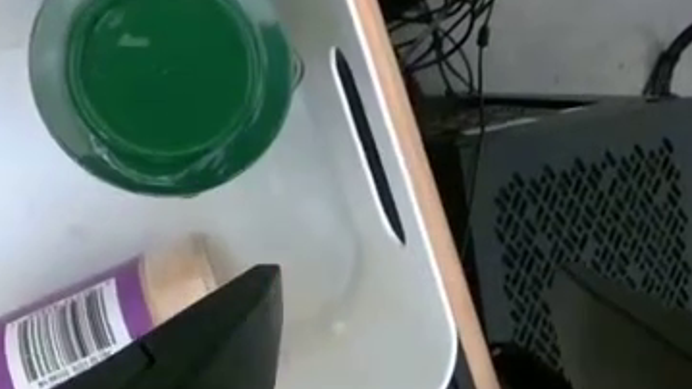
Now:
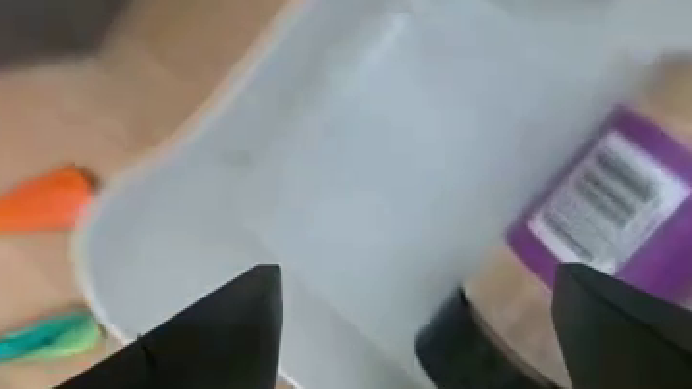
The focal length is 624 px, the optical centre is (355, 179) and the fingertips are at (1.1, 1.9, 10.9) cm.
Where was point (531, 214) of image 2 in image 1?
[14, 319]
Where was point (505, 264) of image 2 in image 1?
out of view
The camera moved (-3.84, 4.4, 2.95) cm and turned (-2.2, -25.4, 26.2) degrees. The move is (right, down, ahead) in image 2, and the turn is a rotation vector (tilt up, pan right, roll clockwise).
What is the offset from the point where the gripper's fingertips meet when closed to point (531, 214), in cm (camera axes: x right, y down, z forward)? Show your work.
In image 1: (14, 319)
Lens distortion: small
Without the rotation = (14, 319) rotated by (2.2, 25.4, -26.2) degrees = (390, 344)
Shift in x = 390 - 531 = -141 px
Pixels from centre = 390 - 355 = 35 px
Depth = (focal length * move right - pixels from centre * move ahead) / shift = (624 * (-3.84) - 35 * 2.95) / (-141) = (-2396.16 - 103.25) / (-141) = -2499.41 / (-141) = 17.7 cm
Right of the camera = (x - centre x) * depth / focal length = (531 - 355) * 17.7 / 624 = 5.0 cm
Down from the camera = (y - centre y) * depth / focal length = (214 - 179) * 17.7 / 624 = 1.0 cm
Offset = (right, down, depth) - fingertips = (5.0, 1.0, 17.7) - (1.1, 1.9, 10.9) = (3.9, -0.9, 6.8) cm
Is that point where the fingertips would close? no
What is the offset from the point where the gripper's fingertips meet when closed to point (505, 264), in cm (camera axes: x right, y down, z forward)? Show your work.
In image 1: out of view, so can't triangulate
Depth: about 17.4 cm
Right of the camera = (x - centre x) * depth / focal length = (505 - 355) * 17.4 / 624 = 4.2 cm
Down from the camera = (y - centre y) * depth / focal length = (264 - 179) * 17.4 / 624 = 2.4 cm
Offset = (right, down, depth) - fingertips = (4.2, 2.4, 17.4) - (1.1, 1.9, 10.9) = (3.1, 0.5, 6.5) cm
Is that point where the fingertips would close? no
